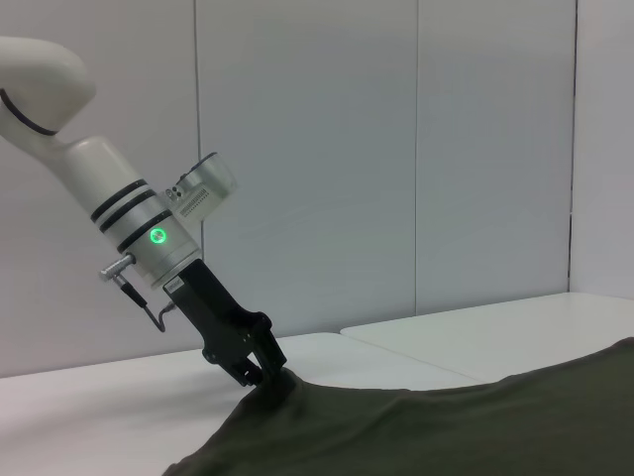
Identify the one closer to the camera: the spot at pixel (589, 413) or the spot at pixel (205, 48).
The spot at pixel (589, 413)

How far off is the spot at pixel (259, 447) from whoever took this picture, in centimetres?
Approx. 47.9 centimetres

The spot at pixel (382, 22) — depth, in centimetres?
Approx. 98.0 centimetres

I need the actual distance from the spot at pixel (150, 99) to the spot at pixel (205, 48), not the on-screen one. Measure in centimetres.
Approx. 10.9 centimetres

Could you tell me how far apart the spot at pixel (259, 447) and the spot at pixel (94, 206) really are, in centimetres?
Approx. 25.8 centimetres

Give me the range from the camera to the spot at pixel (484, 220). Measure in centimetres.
Approx. 114.3 centimetres

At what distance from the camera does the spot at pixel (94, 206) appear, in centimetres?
Approx. 54.6 centimetres

